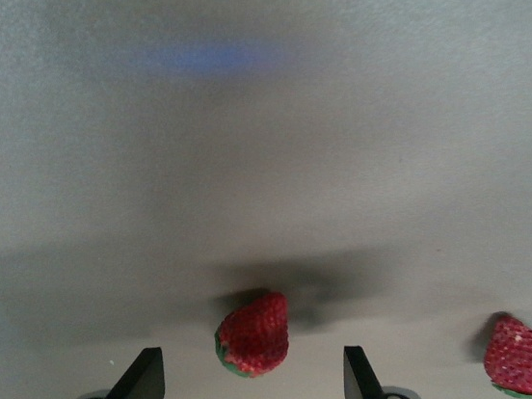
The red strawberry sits 15.5 cm from the camera.
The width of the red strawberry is 3.3 cm.
